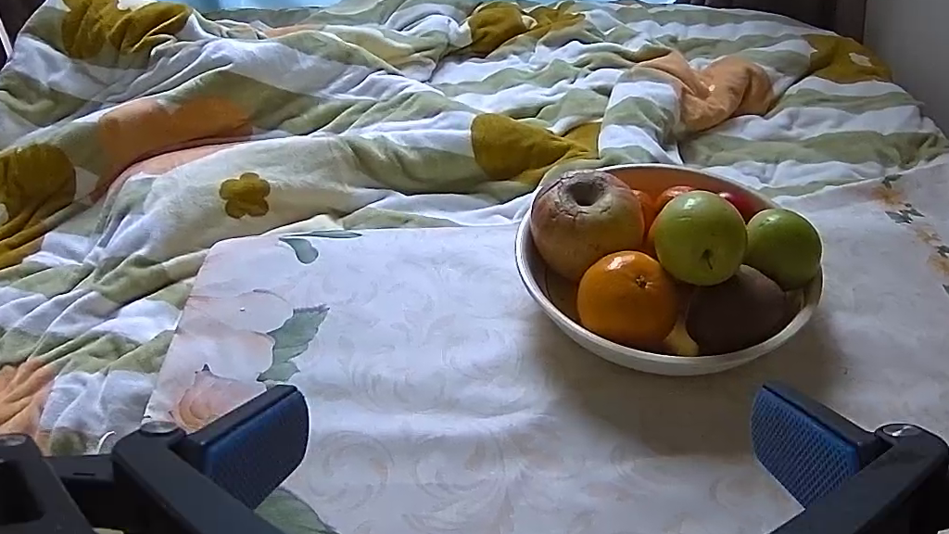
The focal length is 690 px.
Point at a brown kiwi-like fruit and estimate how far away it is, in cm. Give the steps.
Pixel: (732, 315)
Endpoints: (723, 281), (755, 343)
Span in pixels = sqrt((755 - 723)^2 + (343 - 281)^2) = 70 px
Actual span ≈ 4.1 cm
Depth = focal length * actual span / span in pixels = 690 * 4.1 / 70 = 40.4 cm
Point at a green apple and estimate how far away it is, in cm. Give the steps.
Pixel: (696, 232)
Endpoints: (662, 210), (737, 266)
Span in pixels = sqrt((737 - 662)^2 + (266 - 210)^2) = 94 px
Actual span ≈ 5.3 cm
Depth = focal length * actual span / span in pixels = 690 * 5.3 / 94 = 38.9 cm
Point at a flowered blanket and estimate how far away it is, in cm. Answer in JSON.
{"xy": [6, 282], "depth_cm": 70.8}
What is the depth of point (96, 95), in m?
0.94
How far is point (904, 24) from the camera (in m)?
1.26
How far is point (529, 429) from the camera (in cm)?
36.3
